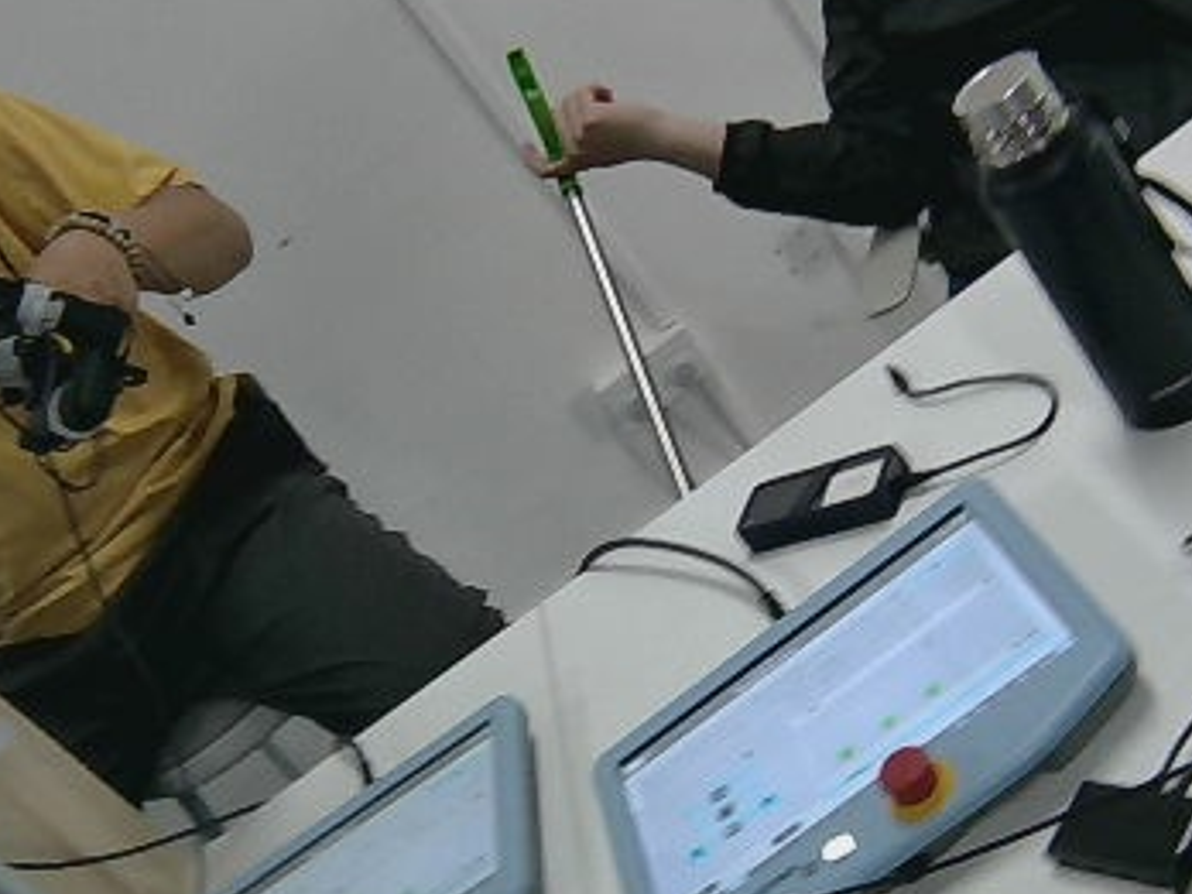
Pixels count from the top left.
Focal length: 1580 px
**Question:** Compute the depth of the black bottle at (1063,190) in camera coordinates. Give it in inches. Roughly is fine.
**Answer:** 33 in.

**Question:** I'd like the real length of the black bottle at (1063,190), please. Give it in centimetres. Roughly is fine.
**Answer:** 23 cm.

